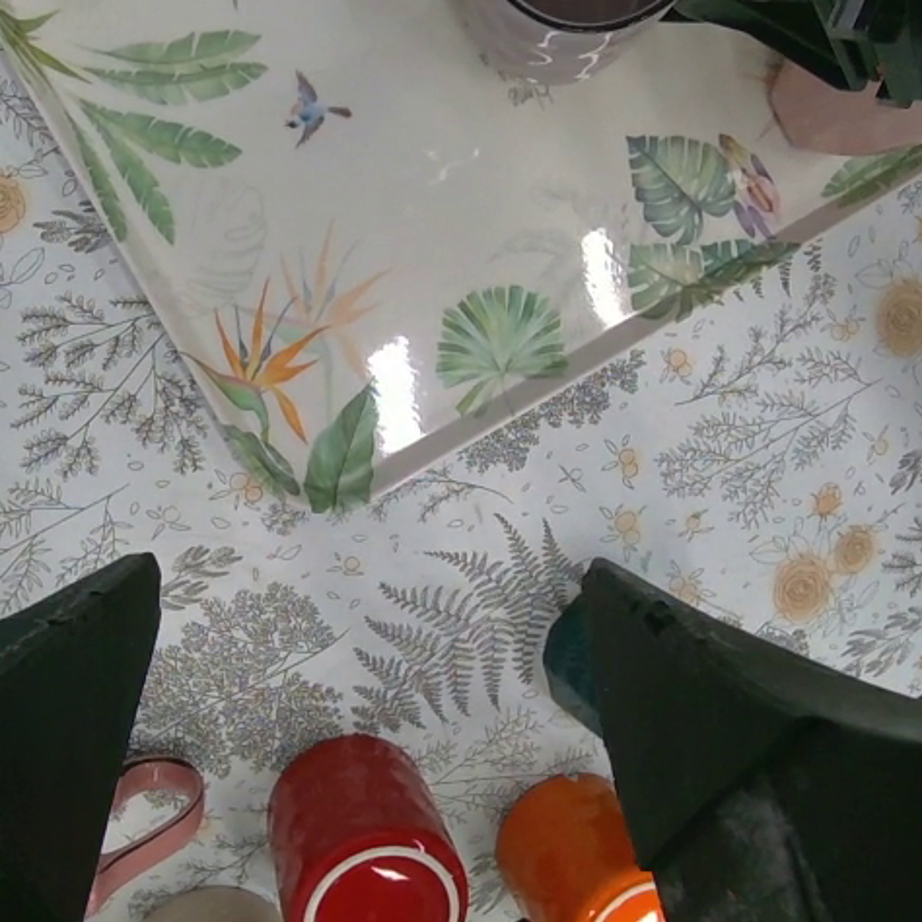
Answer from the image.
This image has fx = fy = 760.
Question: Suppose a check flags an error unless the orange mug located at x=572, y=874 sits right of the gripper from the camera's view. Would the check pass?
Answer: Yes

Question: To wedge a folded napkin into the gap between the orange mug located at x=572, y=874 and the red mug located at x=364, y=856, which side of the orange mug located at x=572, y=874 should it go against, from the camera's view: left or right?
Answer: Left

